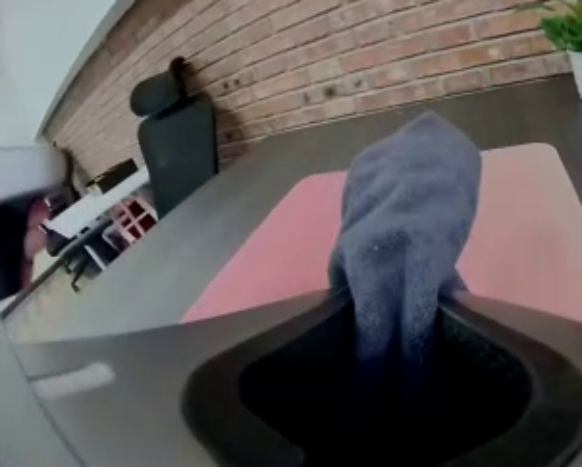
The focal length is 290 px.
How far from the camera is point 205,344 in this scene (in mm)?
78

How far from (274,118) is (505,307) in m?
0.979

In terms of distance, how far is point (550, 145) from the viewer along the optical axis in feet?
0.923

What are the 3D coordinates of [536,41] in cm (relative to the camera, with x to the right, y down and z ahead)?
(51.1, -39.3, 37.6)

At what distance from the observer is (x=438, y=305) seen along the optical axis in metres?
0.089

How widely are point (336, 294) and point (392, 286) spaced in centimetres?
2.0

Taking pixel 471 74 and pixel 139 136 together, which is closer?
pixel 471 74

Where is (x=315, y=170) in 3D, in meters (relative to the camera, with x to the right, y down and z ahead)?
(0.046, -0.125, 0.589)

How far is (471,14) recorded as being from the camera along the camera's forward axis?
16.66 inches

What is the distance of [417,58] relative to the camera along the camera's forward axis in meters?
0.566

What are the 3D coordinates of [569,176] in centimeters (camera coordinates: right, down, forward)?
(31.8, -4.6, 23.4)

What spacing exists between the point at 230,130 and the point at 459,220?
3.731 ft

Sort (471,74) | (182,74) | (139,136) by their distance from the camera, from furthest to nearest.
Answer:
(139,136) → (182,74) → (471,74)

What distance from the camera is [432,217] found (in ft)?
0.317

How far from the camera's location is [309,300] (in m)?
0.101

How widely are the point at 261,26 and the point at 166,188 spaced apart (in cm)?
74.7

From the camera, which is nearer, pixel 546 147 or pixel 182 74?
pixel 546 147

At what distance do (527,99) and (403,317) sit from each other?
0.585m

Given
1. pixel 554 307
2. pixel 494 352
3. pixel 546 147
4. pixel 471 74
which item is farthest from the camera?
pixel 471 74

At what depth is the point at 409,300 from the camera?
0.094 m

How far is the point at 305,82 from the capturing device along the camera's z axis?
0.795 metres

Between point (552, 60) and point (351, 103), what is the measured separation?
0.544m

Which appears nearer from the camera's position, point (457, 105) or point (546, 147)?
point (546, 147)
